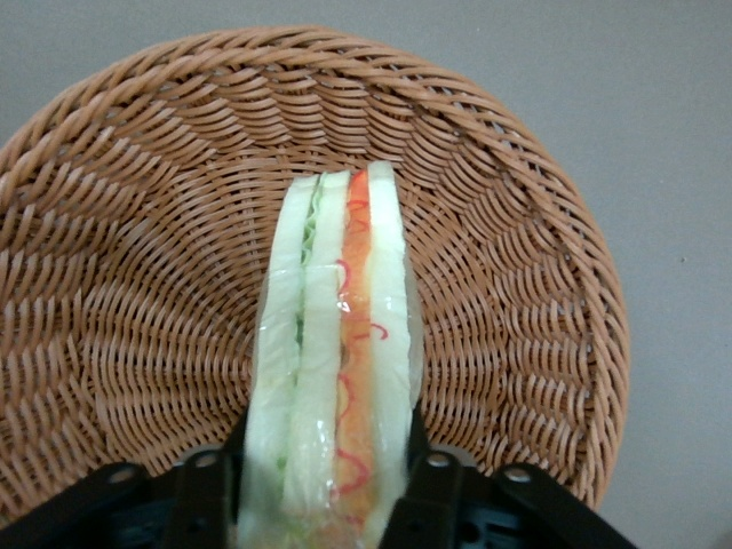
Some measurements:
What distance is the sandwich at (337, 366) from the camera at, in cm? Depth: 13.1 cm.
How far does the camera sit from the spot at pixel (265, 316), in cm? Estimated at 14.3 cm.
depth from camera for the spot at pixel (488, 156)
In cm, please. Maybe 17.9 cm.
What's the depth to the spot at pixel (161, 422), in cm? About 22.8 cm.
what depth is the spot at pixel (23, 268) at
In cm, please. Depth: 19.1 cm.
